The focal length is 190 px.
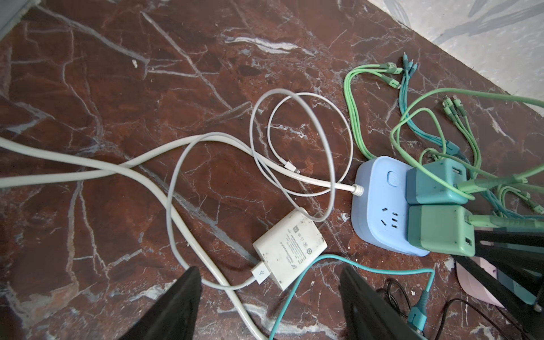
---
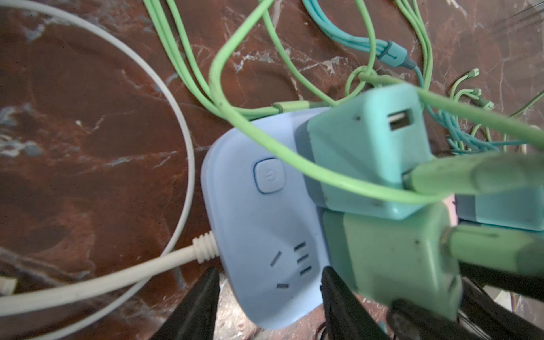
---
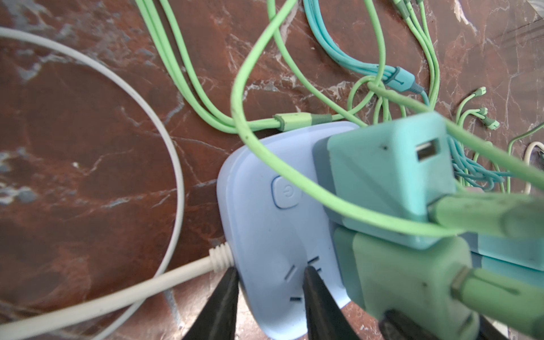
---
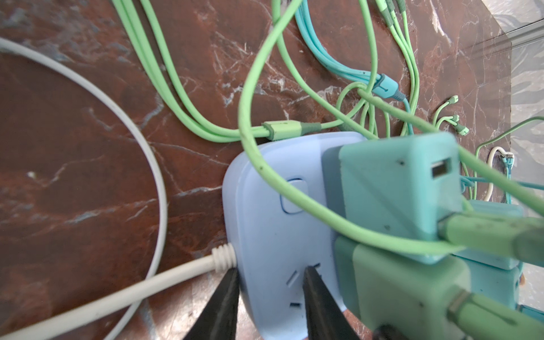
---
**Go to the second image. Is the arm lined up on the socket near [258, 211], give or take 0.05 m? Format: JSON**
{"result": true}

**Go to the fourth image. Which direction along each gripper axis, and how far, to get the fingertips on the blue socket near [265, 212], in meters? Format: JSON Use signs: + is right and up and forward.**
{"right_m": -0.002, "up_m": 0.034, "forward_m": 0.007}

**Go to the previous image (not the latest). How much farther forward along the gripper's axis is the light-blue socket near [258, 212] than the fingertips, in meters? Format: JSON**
{"result_m": 0.008}

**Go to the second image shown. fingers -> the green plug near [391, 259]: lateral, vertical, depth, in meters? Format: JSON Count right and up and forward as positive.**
{"right_m": 0.047, "up_m": 0.026, "forward_m": -0.011}

